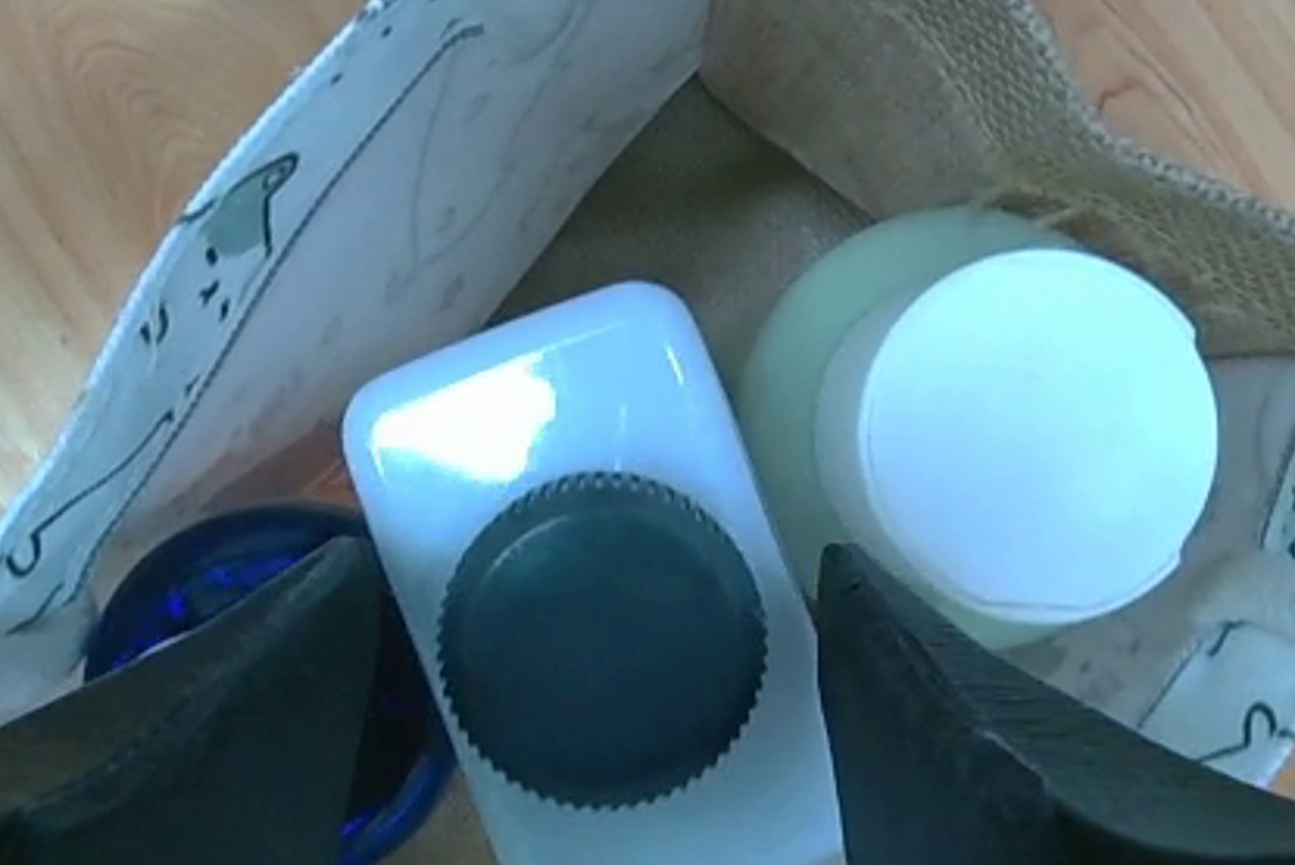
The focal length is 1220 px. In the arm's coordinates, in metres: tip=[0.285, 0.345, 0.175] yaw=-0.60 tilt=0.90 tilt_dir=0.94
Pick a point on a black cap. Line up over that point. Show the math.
Black cap: at (603, 616)
Spot straight below the gripper: (593, 573)
Offset right in the picture ≈ 0.002 m
Offset up in the picture ≈ -0.002 m
Picture right, in the arm's axes = (cos(yaw), sin(yaw)) = (cos(-0.60), sin(-0.60)) = (0.825, -0.565)
Picture up, in the arm's axes = (-sin(yaw), cos(yaw)) = (0.565, 0.825)
Move = offset right × picture right + offset up × picture up = 0.002 × (0.825, -0.565) + (-0.002) × (0.565, 0.825) = (0.001, -0.003) m
Goal = tip + move = (0.285, 0.345) + (0.001, -0.003) = (0.286, 0.342) m
Length of the move = √(0.001² + (-0.003)²) = 0.003 m
Already lined up (within 0.02 m)? 0.003 < 0.02, so yes
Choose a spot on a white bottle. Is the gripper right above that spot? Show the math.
White bottle: at (978, 404)
Spot straight below the gripper: (593, 573)
Offset right in the picture ≈ 0.047 m
Offset up in the picture ≈ 0.020 m
Picture right, in the arm's axes = (cos(yaw), sin(yaw)) = (cos(-0.60), sin(-0.60)) = (0.825, -0.565)
Picture up, in the arm's axes = (-sin(yaw), cos(yaw)) = (0.565, 0.825)
Move = offset right × picture right + offset up × picture up = 0.047 × (0.825, -0.565) + 0.020 × (0.565, 0.825) = (0.050, -0.010) m
Goal = tip + move = (0.285, 0.345) + (0.050, -0.010) = (0.335, 0.335) m
Length of the move = √(0.050² + (-0.010)²) = 0.051 m
Lined up (within 0.02 m)? 0.051 ≥ 0.02, so no
